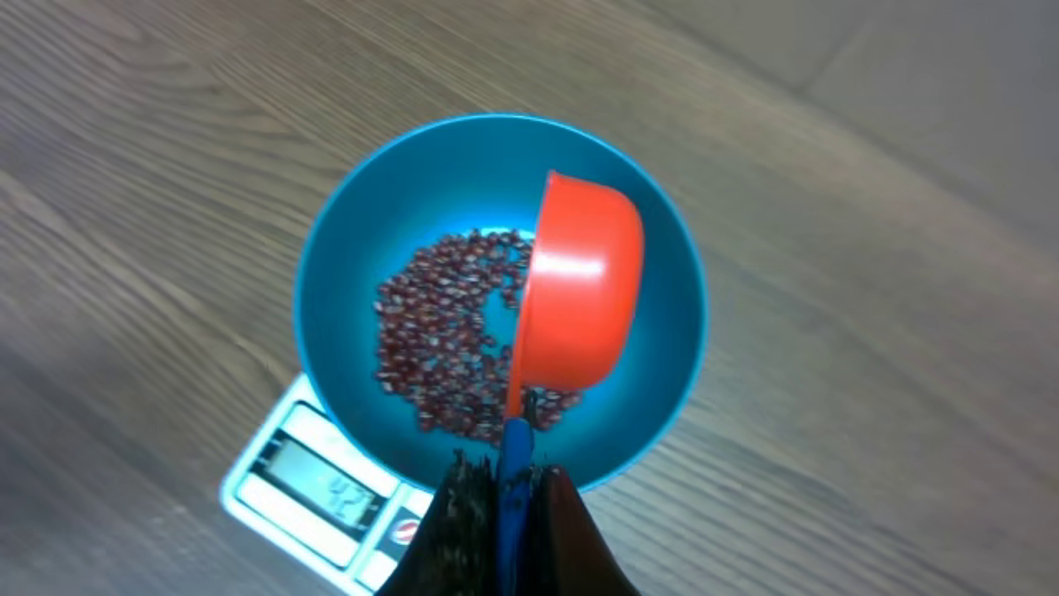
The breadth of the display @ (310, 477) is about 0.02m.
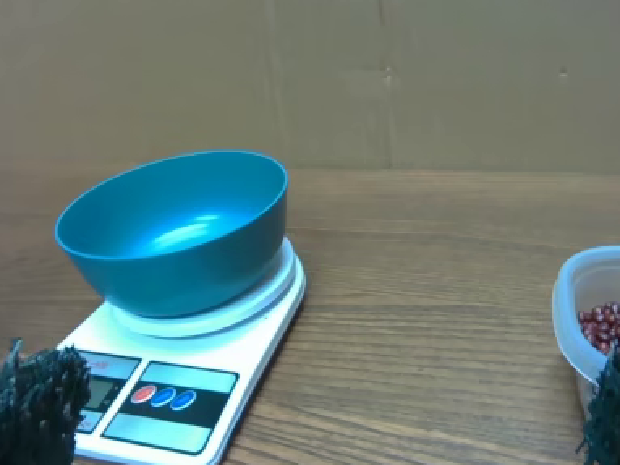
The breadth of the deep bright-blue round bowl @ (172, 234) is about 0.14m.
